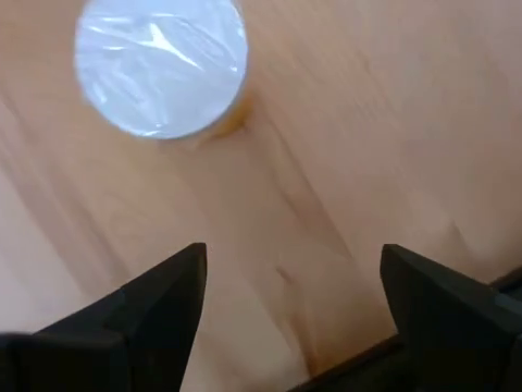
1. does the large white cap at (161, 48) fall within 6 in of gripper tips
yes
